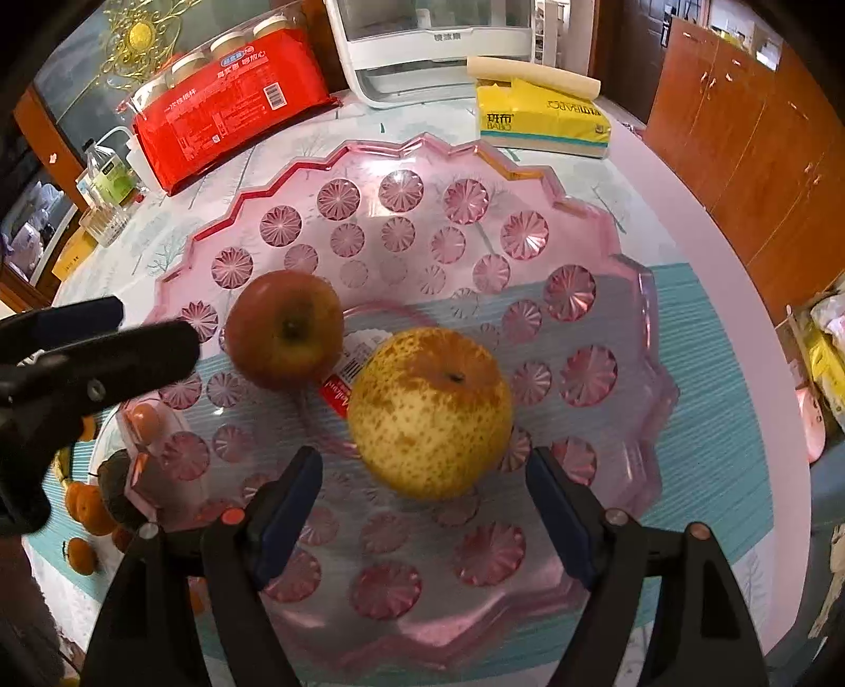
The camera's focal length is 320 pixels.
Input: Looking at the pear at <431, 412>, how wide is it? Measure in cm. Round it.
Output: About 6 cm.
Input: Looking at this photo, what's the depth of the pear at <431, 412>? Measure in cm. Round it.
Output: About 10 cm.
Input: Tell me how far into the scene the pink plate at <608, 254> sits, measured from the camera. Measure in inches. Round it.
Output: About 5 in.
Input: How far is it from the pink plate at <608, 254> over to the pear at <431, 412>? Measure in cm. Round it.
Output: About 11 cm.
